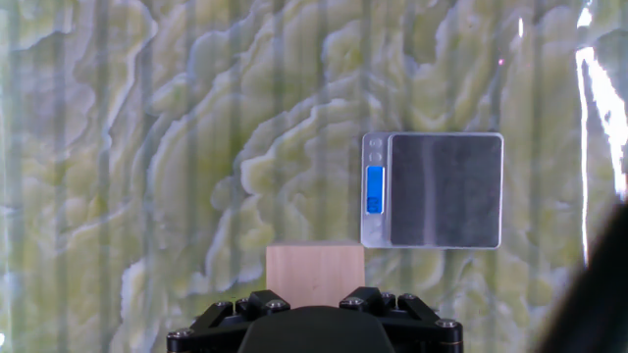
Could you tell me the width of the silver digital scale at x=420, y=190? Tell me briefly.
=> About 12.6 cm.
